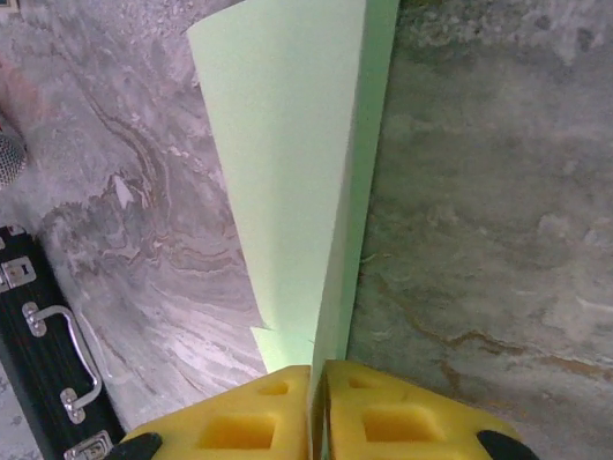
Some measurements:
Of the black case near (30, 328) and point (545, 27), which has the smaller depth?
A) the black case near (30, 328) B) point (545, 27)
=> B)
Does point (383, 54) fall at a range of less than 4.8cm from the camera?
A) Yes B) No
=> B)
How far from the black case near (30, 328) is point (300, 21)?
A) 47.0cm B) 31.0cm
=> A)
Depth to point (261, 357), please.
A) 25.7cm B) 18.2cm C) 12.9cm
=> B)
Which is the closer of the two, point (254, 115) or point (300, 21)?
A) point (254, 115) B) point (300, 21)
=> B)
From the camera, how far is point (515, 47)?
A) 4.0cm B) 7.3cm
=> B)
